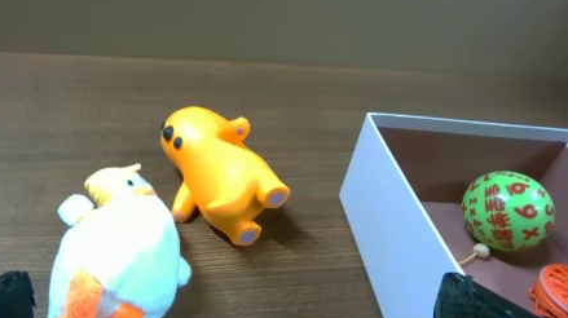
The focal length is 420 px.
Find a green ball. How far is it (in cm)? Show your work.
Location: (507, 207)
Edges: (507, 172), (507, 250)
Span in the image = 250 - 172 = 78 px
Real span ≈ 6.2 cm
Distance = focal length × real span / span in the image = 420 × 6.2 / 78 = 33.4 cm
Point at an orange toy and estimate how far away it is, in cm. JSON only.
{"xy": [230, 186], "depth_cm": 30.6}
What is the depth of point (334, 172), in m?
0.428
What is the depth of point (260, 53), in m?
0.627
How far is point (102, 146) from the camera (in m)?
0.418
